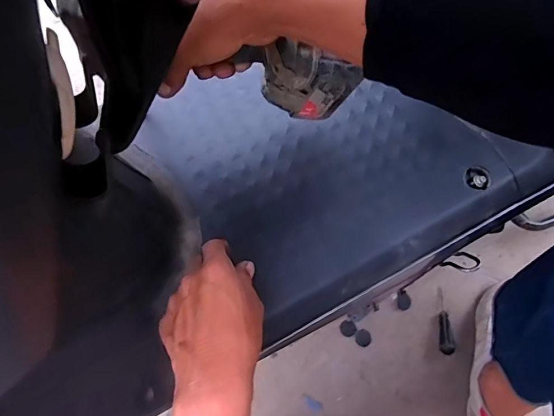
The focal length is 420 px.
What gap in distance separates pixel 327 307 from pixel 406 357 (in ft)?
1.257

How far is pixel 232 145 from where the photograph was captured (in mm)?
512

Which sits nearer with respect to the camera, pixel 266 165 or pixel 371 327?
pixel 266 165

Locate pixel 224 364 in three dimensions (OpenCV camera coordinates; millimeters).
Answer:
(-39, 115, 308)

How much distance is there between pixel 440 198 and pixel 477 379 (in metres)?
0.403

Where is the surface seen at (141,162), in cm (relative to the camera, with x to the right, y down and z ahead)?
(-16.2, -5.4, 50.0)

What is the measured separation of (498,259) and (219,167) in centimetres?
65.2

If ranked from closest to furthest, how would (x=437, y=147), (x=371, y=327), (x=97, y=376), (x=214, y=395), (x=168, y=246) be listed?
1. (x=214, y=395)
2. (x=97, y=376)
3. (x=168, y=246)
4. (x=437, y=147)
5. (x=371, y=327)

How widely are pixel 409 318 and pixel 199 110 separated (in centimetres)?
54.4

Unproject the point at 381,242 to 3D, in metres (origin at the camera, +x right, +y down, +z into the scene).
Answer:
(0.120, 0.040, 0.479)

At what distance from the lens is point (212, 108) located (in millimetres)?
531

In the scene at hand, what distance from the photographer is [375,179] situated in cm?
49.8

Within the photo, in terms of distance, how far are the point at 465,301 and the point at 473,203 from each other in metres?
0.390

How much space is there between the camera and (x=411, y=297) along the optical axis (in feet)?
2.610

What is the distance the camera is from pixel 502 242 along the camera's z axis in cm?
85.1

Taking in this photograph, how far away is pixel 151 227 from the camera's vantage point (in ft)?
1.333

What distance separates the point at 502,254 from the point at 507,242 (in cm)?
2.5

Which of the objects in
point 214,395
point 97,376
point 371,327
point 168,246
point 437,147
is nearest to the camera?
point 214,395

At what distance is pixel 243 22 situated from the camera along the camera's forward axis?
0.291m

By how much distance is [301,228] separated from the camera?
18.84 inches

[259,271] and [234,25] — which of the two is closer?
[234,25]

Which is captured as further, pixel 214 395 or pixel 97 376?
pixel 97 376

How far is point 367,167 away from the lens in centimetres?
50.0
